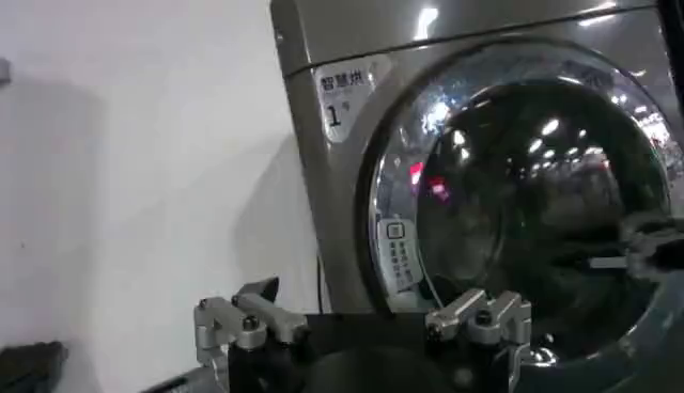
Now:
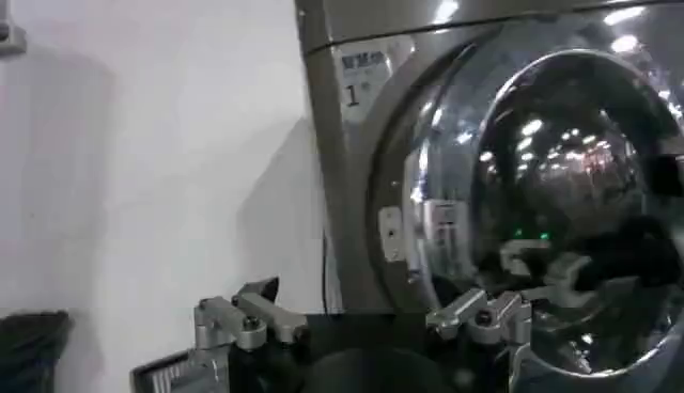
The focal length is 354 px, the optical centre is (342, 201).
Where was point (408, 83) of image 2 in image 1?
[388, 101]
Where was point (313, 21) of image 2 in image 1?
[292, 45]
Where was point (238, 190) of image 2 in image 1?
[230, 209]
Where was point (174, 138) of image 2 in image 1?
[164, 160]
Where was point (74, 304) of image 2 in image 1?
[68, 334]
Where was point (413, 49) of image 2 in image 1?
[390, 68]
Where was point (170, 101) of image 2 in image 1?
[158, 125]
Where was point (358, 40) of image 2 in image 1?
[336, 61]
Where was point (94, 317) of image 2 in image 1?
[90, 345]
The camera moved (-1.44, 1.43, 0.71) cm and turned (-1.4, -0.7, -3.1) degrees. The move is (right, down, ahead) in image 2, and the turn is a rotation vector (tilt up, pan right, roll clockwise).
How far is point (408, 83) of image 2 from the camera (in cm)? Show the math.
In image 1: (388, 101)
Lens distortion: small
With the camera's turn undone = (388, 101) rotated by (1.4, 0.7, 3.1) degrees = (398, 94)
Disparity in y = 94 - 83 = 11 px
Pixels from centre = 94 - 201 = -107 px
Depth = (focal length · move down - pixels from centre · move ahead) / disparity = (354 · 1.43 - (-107) · 0.71) / 11 = (506.22 - (-75.97)) / 11 = 582.19 / 11 = 52.9 cm
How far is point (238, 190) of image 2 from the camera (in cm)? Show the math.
In image 1: (230, 209)
Lens distortion: small
With the camera's turn undone = (230, 209) rotated by (1.4, 0.7, 3.1) degrees = (235, 194)
Disparity in y = 194 - 190 = 4 px, too small to triangulate
Estimated depth ≈ 106.0 cm
